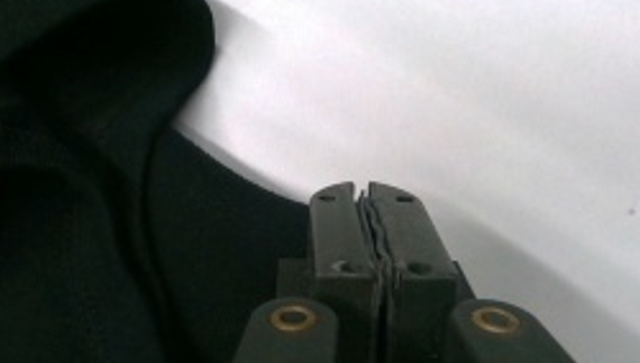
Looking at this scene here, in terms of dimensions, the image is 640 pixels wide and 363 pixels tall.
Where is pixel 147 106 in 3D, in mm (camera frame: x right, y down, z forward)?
(-42, -18, 134)

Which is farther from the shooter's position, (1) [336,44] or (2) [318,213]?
(1) [336,44]

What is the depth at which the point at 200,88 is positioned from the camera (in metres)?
0.157

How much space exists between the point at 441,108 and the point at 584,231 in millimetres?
44

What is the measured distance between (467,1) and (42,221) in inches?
4.69

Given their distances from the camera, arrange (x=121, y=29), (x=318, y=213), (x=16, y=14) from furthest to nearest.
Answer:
(x=121, y=29)
(x=16, y=14)
(x=318, y=213)

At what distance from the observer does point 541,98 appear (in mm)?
137

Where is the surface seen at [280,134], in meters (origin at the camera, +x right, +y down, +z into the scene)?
(-0.010, -0.012, 0.146)

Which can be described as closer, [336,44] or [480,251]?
[480,251]

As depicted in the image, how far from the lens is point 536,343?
65mm

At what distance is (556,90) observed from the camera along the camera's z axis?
0.137 meters

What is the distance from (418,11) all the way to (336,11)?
23 mm

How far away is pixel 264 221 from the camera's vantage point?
0.114 meters

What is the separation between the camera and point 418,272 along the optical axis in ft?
0.261

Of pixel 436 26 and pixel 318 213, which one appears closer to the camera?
pixel 318 213

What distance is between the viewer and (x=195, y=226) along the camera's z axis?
113mm

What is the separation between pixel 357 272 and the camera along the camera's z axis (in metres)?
0.079

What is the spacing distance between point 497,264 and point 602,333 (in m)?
0.024

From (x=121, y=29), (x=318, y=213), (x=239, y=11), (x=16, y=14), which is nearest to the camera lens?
(x=318, y=213)

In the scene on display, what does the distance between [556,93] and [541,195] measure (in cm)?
2.8

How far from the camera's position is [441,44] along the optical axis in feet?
0.487

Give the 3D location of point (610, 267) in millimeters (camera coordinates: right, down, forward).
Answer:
(61, 18, 118)
